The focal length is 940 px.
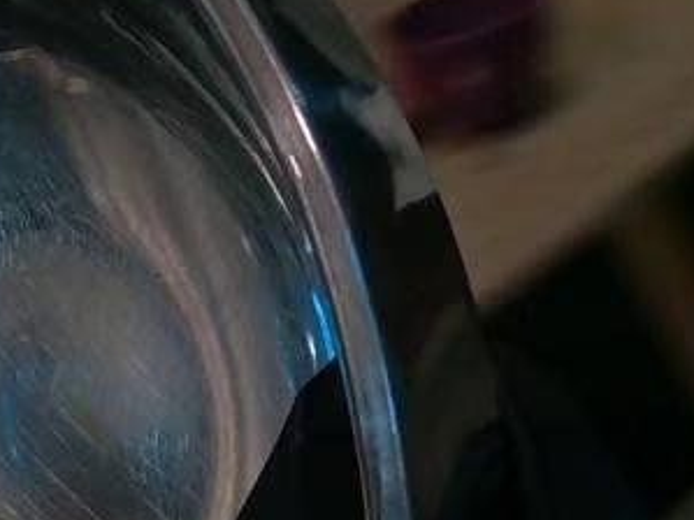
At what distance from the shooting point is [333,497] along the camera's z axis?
7.3 cm

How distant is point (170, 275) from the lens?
0.387ft

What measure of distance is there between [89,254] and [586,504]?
7.7 centimetres

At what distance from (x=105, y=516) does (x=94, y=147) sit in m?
0.050

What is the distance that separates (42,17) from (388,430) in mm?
80

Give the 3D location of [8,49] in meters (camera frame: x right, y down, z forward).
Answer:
(-0.046, -0.028, 0.125)

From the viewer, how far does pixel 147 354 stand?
0.397 ft

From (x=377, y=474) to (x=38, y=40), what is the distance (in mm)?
82

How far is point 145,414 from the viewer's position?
0.122 m

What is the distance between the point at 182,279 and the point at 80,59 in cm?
3.1

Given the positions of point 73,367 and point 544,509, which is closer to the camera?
point 544,509

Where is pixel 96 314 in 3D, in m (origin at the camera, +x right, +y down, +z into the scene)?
(-0.034, 0.007, 0.124)

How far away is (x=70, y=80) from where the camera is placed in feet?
0.395

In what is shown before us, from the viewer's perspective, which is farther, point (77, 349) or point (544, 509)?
point (77, 349)

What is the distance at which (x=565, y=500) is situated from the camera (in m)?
0.071

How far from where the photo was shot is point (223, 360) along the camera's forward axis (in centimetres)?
11.5

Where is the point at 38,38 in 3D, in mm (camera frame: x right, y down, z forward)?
(-40, -29, 121)

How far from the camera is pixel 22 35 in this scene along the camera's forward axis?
122 millimetres

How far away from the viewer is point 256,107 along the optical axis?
6.6 cm

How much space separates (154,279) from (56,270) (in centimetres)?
1.7
